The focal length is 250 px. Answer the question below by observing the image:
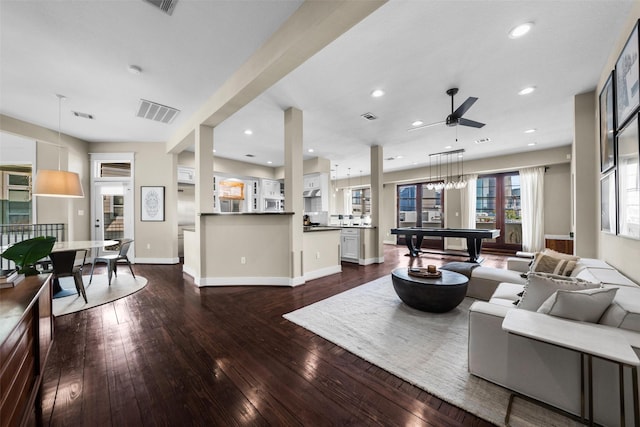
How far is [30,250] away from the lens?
5.88 feet

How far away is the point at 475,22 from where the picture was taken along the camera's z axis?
218 centimetres

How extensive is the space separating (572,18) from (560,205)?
632 centimetres

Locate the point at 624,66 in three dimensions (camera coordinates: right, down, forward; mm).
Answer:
(2612, -1261, 2117)

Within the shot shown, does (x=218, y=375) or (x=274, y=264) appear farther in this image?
(x=274, y=264)

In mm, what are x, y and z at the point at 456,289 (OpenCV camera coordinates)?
(1490, 830, 2695)

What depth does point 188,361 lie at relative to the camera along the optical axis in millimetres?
2006

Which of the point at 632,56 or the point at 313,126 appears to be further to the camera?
the point at 313,126

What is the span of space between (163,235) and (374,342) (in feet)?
18.5

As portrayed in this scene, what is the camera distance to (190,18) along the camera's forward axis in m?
2.22

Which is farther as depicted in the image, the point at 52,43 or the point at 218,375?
the point at 52,43

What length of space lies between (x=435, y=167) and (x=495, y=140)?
2.72 meters

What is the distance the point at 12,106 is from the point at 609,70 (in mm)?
8025

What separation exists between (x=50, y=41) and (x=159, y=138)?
3.32 m

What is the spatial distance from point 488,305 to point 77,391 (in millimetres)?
2941

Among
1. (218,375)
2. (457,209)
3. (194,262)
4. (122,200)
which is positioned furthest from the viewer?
(457,209)

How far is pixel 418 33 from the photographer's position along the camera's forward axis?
91.2 inches

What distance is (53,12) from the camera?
7.02 feet

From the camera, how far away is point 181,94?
11.9ft

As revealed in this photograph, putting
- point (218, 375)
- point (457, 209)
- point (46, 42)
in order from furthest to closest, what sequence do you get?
1. point (457, 209)
2. point (46, 42)
3. point (218, 375)

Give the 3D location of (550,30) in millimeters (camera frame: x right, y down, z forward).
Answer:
(2119, -1683, 2270)

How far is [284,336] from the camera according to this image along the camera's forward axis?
2402 millimetres

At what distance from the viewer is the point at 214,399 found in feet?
5.24
